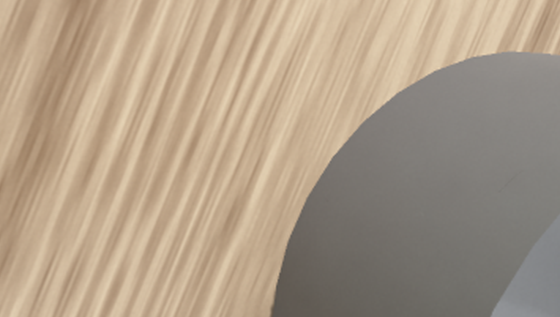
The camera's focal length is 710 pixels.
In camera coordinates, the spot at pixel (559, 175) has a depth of 9.8 centimetres.
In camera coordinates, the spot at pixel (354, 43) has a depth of 13.1 centimetres.
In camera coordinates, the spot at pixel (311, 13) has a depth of 12.6 centimetres.
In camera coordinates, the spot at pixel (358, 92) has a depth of 13.4 centimetres.
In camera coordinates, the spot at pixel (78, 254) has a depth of 11.7 centimetres.
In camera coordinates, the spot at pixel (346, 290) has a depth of 11.6 centimetres.
